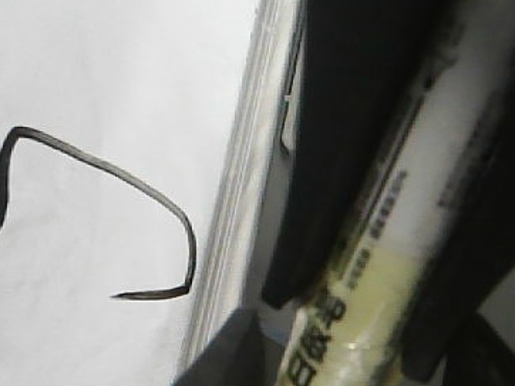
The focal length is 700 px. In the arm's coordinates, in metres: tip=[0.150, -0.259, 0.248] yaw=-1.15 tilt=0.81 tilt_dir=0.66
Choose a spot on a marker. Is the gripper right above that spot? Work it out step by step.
Marker: pixel (340, 361)
Where the gripper would land: (357, 362)
Offset right in the picture ~ -0.001 m
Offset up in the picture ~ -0.001 m
Picture right, in the arm's axes = (cos(yaw), sin(yaw)) = (cos(-1.15), sin(-1.15)) = (0.408, -0.913)
Picture up, in the arm's axes = (-sin(yaw), cos(yaw)) = (0.913, 0.408)
Move = offset right * picture right + offset up * picture up = -0.001 * (0.408, -0.913) + (-0.001) * (0.913, 0.408) = (-0.001, 0.001) m
New position = tip + move = (0.150, -0.259) + (-0.001, 0.001) = (0.149, -0.258) m
Distance to move = sqrt((-0.001)**2 + 0.001**2) = 0.001 m
Lined up (within 0.02 m)? 0.001 < 0.02, so yes
